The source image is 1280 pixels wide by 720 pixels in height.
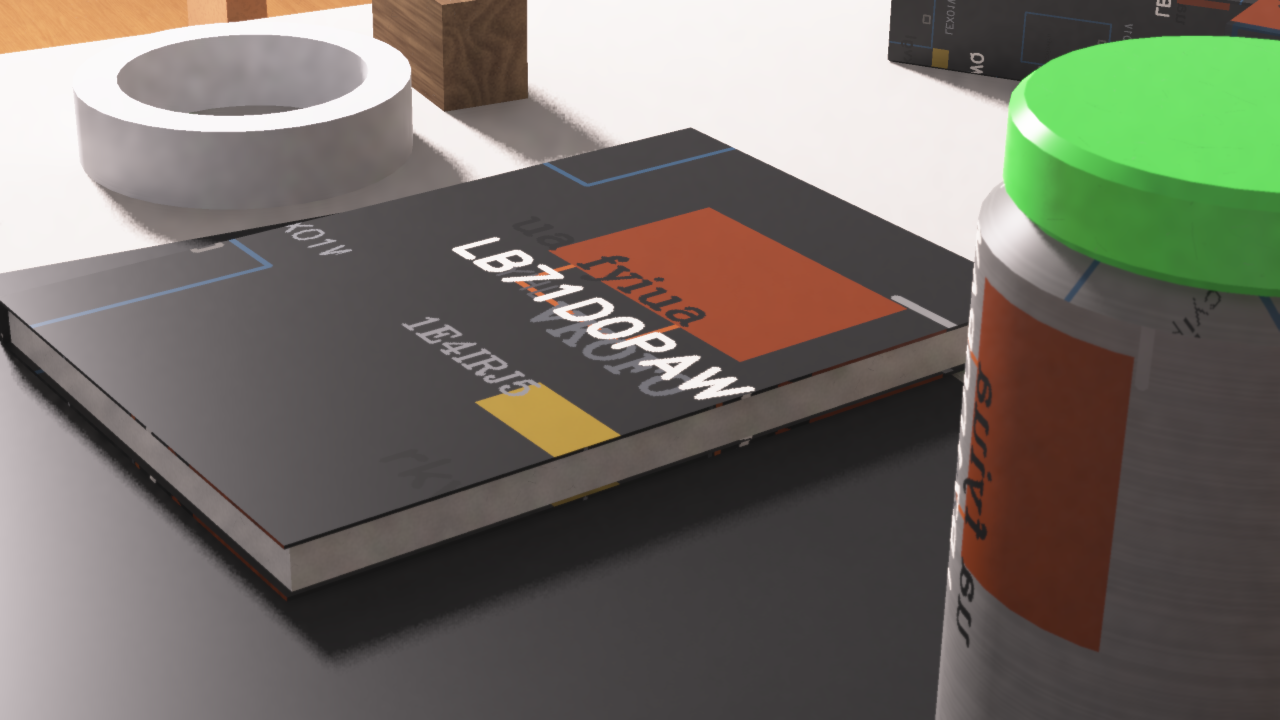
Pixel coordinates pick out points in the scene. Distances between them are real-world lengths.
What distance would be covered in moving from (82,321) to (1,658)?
130mm

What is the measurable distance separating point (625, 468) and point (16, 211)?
23.8 centimetres

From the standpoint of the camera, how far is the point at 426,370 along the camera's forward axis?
21.87 inches

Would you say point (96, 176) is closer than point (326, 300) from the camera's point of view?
No

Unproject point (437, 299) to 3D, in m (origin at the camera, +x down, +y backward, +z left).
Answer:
(-0.015, -0.592, 0.051)

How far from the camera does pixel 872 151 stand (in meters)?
0.733

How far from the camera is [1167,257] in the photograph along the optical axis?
317mm

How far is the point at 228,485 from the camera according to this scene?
50.4 cm

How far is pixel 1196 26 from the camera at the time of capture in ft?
2.501

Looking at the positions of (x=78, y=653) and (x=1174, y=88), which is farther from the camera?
(x=78, y=653)

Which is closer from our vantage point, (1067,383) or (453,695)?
(1067,383)

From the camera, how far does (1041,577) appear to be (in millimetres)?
345

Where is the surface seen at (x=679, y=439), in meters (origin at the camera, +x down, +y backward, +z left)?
(0.018, -0.541, -0.009)

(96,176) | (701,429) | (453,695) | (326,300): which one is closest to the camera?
(453,695)

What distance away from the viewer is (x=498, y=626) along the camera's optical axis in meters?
0.480

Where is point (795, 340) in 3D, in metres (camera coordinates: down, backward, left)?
(-0.005, -0.574, -0.038)

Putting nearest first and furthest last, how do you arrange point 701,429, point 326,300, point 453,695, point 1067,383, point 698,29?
1. point 1067,383
2. point 453,695
3. point 701,429
4. point 326,300
5. point 698,29

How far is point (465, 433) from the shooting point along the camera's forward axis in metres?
0.527

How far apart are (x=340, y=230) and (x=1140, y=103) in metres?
0.328

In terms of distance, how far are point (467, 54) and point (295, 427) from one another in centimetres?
25.5

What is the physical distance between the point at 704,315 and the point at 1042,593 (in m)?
0.248

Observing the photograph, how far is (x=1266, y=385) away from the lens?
12.46 inches

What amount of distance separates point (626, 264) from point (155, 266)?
0.122 m
